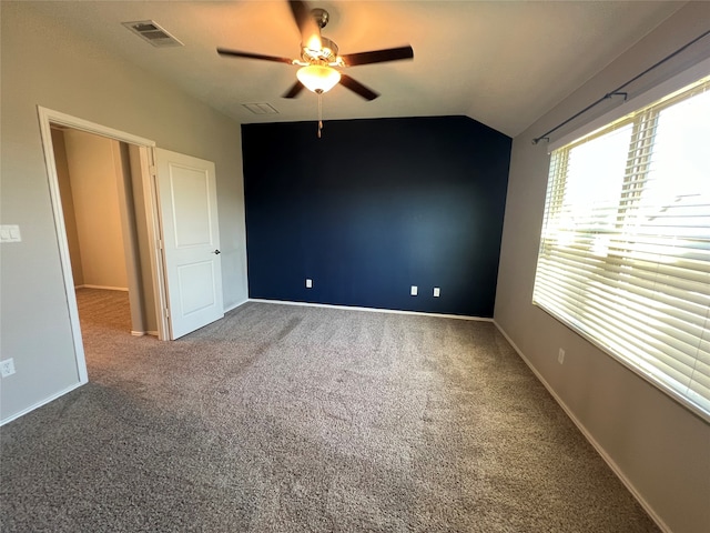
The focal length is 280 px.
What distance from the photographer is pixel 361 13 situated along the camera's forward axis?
1838 mm

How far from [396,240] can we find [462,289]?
1134 millimetres

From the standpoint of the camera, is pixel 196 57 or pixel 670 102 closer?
pixel 670 102

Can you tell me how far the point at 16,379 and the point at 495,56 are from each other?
13.5ft

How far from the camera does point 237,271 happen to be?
14.3 ft

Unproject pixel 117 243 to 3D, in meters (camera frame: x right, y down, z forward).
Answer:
(-4.10, -0.39, 4.90)

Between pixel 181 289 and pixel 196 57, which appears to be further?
pixel 181 289

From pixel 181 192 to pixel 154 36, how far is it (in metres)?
1.39

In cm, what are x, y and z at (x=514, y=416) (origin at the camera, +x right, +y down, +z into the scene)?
(113, 107, 202)

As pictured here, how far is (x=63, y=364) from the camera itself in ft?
7.13

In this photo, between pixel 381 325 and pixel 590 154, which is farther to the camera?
pixel 381 325

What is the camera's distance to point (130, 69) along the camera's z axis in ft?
8.18

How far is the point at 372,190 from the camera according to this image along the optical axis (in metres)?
3.98

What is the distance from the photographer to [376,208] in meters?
4.01

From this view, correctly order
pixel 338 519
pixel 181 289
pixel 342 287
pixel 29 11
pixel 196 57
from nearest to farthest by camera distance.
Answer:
pixel 338 519 → pixel 29 11 → pixel 196 57 → pixel 181 289 → pixel 342 287

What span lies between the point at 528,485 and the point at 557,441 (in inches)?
19.3

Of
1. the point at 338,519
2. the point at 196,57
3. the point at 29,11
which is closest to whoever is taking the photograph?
the point at 338,519

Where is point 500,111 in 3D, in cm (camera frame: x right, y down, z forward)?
(155, -164, 302)

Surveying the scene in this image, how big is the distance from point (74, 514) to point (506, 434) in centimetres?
233

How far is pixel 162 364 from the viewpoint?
2604mm

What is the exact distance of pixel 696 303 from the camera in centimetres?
125

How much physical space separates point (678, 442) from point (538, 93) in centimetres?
255

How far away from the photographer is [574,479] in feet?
5.07
